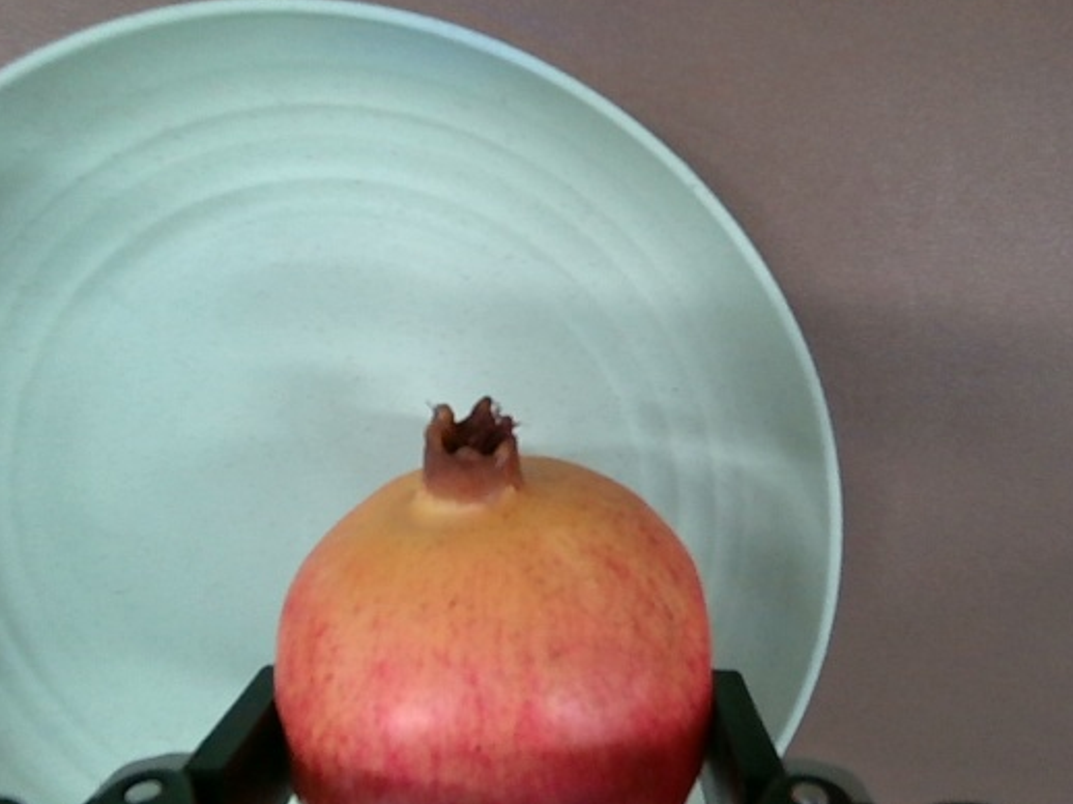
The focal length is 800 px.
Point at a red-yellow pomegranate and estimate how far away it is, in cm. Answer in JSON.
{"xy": [494, 664], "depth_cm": 10.9}
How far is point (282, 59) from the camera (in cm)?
16.1
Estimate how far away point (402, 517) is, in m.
0.124
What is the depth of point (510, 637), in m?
0.110
